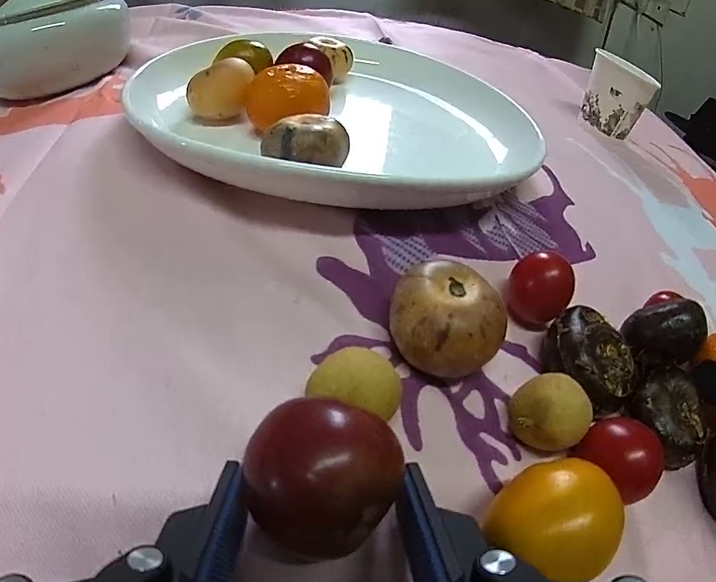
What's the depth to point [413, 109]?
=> 12.5 inches
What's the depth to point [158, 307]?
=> 6.1 inches
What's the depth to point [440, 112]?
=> 12.6 inches
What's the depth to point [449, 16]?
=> 37.1 inches
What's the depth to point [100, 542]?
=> 3.7 inches
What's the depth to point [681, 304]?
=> 6.4 inches
